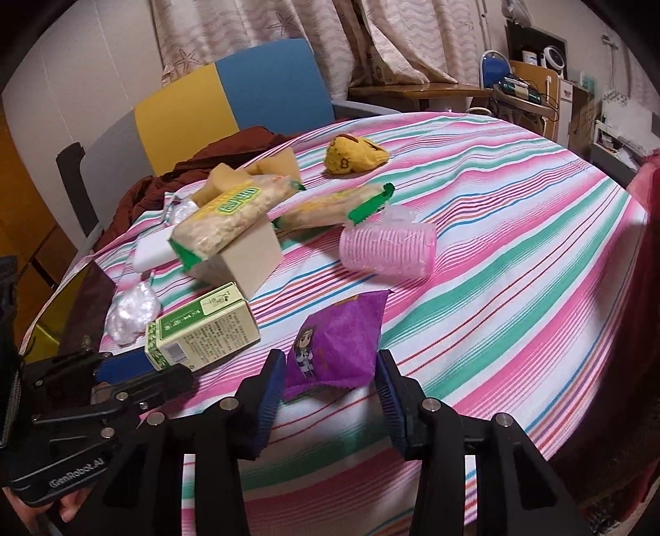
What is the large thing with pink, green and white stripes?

It is a striped cloth covering the table.

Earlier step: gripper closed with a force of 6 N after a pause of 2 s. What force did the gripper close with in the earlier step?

6 N

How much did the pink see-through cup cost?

Can't tell from the photo.

Quick check: how far is the point at (486, 140) from the purple packet @ (338, 340)? Use inches.

That's roughly 17.5 inches.

Does the point at (486, 140) or the purple packet @ (338, 340) sit farther from the camera?

The point at (486, 140) is farther.

does the point at (266, 325) sit closer to the lens than the point at (520, 151) does
True or false?

True

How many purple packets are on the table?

There is one purple packet on the table.

